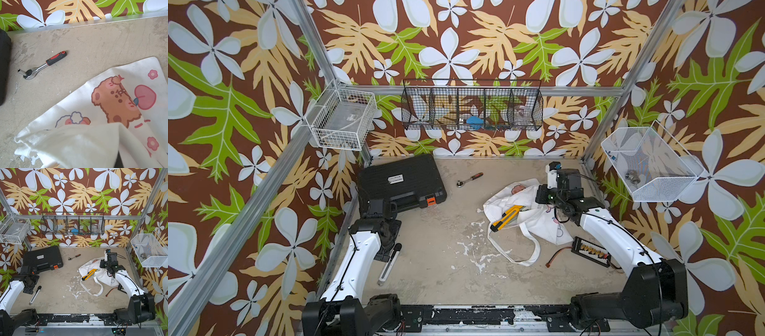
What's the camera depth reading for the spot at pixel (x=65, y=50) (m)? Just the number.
0.413
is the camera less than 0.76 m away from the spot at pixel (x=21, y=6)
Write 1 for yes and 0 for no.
1
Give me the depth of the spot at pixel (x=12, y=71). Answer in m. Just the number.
0.467
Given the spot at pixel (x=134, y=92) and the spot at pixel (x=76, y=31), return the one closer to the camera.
spot at pixel (x=134, y=92)
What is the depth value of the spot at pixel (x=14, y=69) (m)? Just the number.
0.469
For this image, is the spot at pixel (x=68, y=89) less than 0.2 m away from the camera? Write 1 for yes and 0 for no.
0
